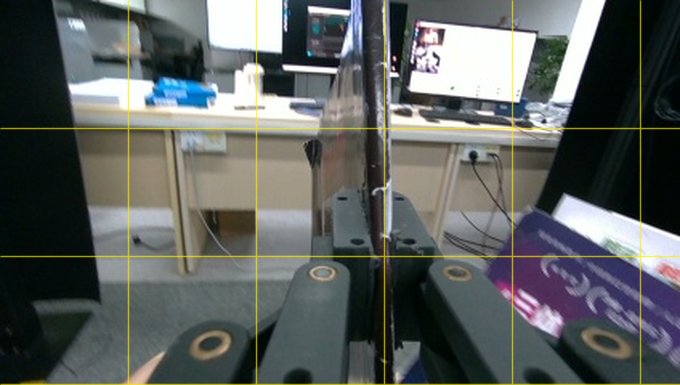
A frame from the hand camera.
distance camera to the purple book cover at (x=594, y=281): 203 millimetres.
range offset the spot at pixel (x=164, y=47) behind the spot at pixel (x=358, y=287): 4283 millimetres.
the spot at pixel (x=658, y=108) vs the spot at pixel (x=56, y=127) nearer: The spot at pixel (x=56, y=127).
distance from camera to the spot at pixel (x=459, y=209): 1675 millimetres.
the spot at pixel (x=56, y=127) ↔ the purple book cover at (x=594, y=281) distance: 1176 millimetres.
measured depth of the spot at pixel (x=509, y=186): 1639 millimetres.
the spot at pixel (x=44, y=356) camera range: 1099 millimetres.
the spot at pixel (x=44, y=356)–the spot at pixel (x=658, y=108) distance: 2119 millimetres.
